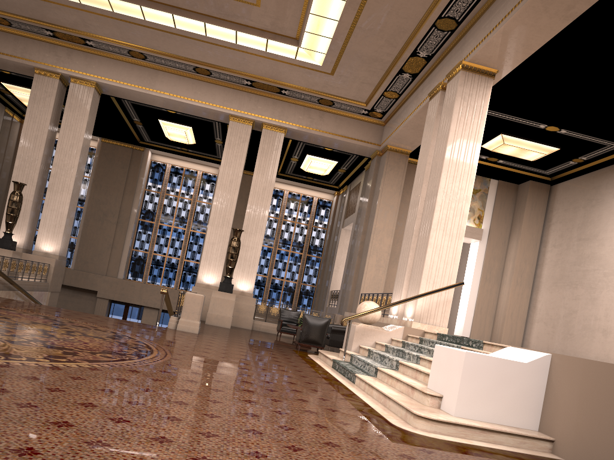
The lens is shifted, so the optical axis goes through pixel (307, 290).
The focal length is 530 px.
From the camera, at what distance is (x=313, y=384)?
6702mm

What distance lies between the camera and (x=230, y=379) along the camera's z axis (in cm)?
583

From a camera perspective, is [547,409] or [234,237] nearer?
[547,409]

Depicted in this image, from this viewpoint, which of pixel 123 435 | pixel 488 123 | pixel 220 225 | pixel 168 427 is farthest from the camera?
pixel 220 225

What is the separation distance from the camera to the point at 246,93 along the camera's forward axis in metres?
16.2

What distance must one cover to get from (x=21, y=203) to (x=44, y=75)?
13.8ft

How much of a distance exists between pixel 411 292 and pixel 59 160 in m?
11.3

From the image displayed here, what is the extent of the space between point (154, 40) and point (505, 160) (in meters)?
10.7

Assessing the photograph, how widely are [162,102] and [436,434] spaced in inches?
573

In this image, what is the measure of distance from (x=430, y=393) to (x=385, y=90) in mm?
11025

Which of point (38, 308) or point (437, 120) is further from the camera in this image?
point (437, 120)

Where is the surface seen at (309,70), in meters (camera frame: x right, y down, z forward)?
(0.06, -5.98, 14.33)

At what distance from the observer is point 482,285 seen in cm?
1732

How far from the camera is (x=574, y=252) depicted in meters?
15.1

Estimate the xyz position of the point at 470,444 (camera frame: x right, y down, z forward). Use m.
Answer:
(1.49, 1.40, 4.81)

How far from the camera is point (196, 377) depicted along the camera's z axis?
5.51 meters

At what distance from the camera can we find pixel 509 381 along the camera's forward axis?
5394mm

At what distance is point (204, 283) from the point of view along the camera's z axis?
16102 mm

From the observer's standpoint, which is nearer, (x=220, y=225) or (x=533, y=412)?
(x=533, y=412)

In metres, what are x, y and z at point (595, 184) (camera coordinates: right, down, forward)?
(8.09, -2.99, 14.83)

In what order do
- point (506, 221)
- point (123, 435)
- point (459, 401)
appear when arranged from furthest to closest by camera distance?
point (506, 221)
point (459, 401)
point (123, 435)

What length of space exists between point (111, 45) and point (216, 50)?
3.29 m

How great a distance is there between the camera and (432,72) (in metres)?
12.7
